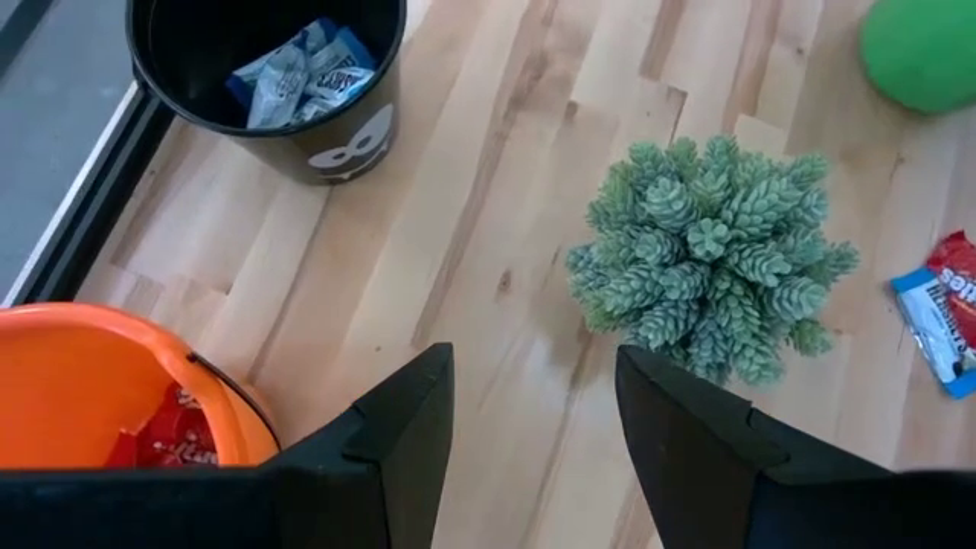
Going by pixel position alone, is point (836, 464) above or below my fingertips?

Below

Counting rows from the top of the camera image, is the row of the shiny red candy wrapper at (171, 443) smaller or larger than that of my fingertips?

Larger

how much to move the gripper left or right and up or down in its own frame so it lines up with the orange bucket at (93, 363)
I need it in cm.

Left by 22 cm and down by 7 cm

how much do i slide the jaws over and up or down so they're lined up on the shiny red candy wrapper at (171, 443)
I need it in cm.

Left by 20 cm and down by 13 cm

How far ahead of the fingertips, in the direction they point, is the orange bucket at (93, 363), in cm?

~12 cm

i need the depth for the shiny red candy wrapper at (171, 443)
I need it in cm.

~29 cm

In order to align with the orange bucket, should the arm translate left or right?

Left

